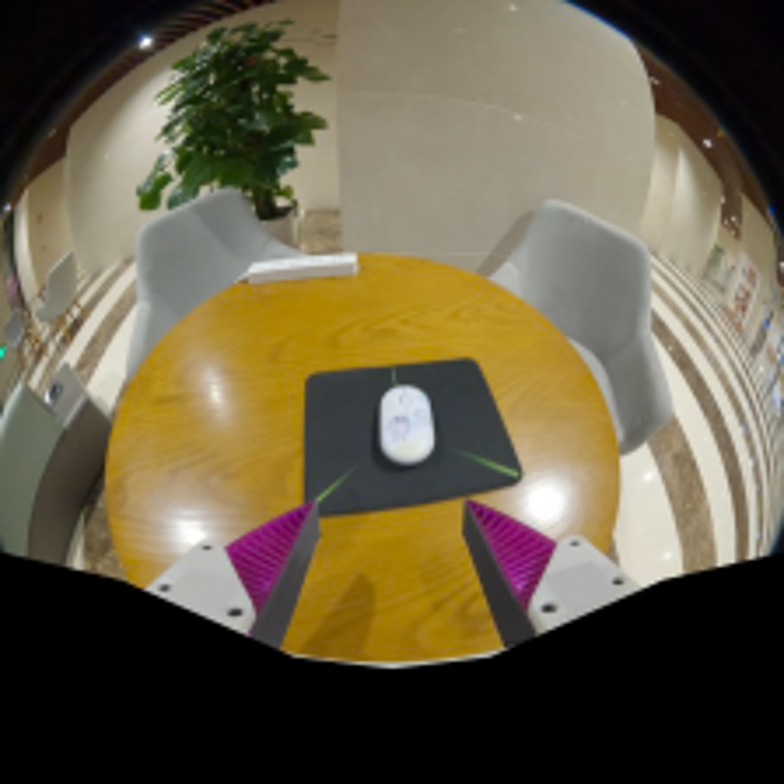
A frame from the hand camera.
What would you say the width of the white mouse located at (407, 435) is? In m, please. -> around 0.058m
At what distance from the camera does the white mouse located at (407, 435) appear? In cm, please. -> around 32.6cm
